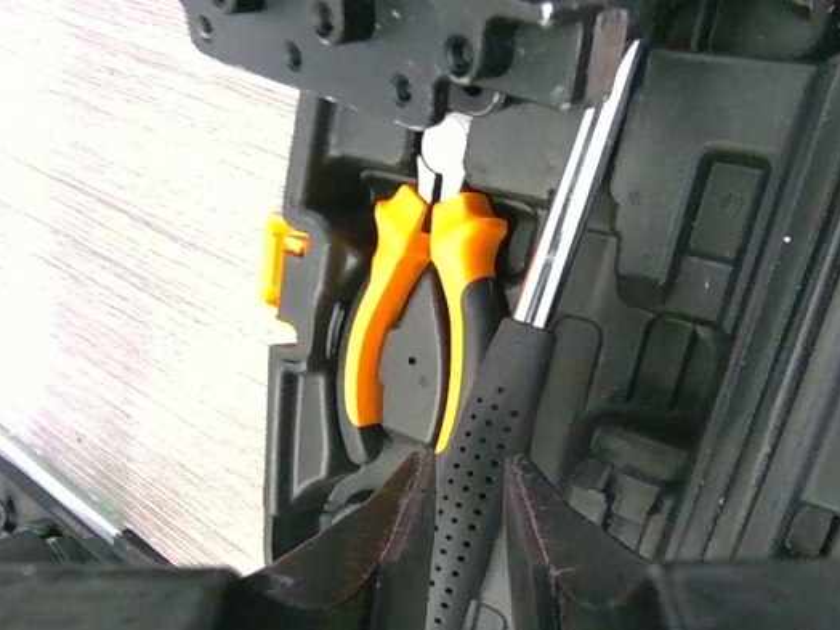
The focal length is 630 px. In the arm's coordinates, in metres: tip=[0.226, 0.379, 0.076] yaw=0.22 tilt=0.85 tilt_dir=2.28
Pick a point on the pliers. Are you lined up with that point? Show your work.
Pliers: at (438, 225)
Spot straight below the gripper: (532, 436)
Error right in the picture: about -0.026 m
Error up in the picture: about 0.060 m
Picture right, in the arm's axes = (cos(yaw), sin(yaw)) = (cos(0.22), sin(0.22)) = (0.976, 0.218)
Picture up, in the arm's axes = (-sin(yaw), cos(yaw)) = (-0.218, 0.976)
Move = error right * picture right + error up * picture up = -0.026 * (0.976, 0.218) + 0.060 * (-0.218, 0.976) = (-0.038, 0.053) m
New position = tip + move = (0.226, 0.379) + (-0.038, 0.053) = (0.188, 0.432) m
Distance to move = sqrt((-0.038)^2 + 0.053^2) = 0.065 m
Lined up (within 0.02 m)? 0.065 >= 0.02, so no
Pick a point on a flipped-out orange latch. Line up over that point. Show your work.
Flipped-out orange latch: at (287, 239)
Spot straight below the gripper: (532, 436)
Error right in the picture: about -0.081 m
Error up in the picture: about 0.059 m
Picture right, in the arm's axes = (cos(yaw), sin(yaw)) = (cos(0.22), sin(0.22)) = (0.976, 0.218)
Picture up, in the arm's axes = (-sin(yaw), cos(yaw)) = (-0.218, 0.976)
Move = error right * picture right + error up * picture up = -0.081 * (0.976, 0.218) + 0.059 * (-0.218, 0.976) = (-0.092, 0.040) m
New position = tip + move = (0.226, 0.379) + (-0.092, 0.040) = (0.134, 0.419) m
Distance to move = sqrt((-0.092)^2 + 0.040^2) = 0.100 m
Lined up before moving (within 0.02 m)? 0.100 >= 0.02, so no
